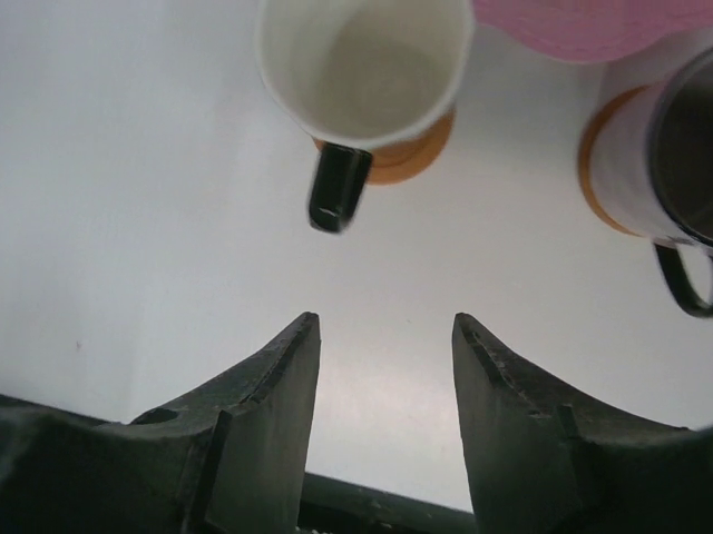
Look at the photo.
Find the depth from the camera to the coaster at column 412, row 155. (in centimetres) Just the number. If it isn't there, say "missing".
29.1

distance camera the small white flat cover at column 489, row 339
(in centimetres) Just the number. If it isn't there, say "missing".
missing

